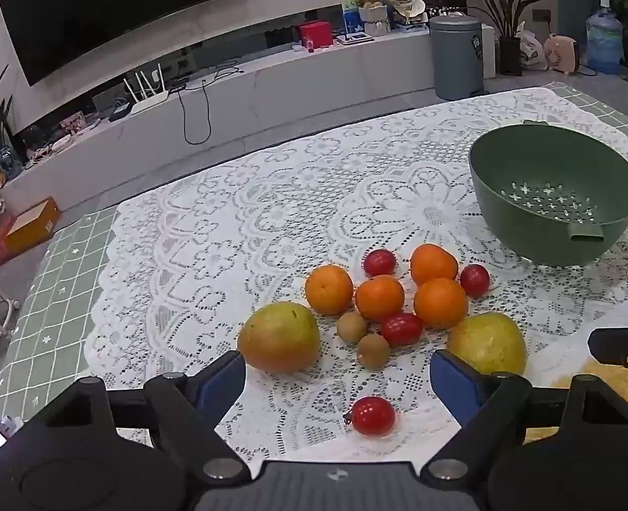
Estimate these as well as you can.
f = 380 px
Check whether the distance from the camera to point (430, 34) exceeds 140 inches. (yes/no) No
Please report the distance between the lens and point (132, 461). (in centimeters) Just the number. 5.7
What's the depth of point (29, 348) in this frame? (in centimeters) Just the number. 42.7
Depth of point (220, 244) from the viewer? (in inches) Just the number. 19.3
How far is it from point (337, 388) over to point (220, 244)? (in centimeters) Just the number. 26.2
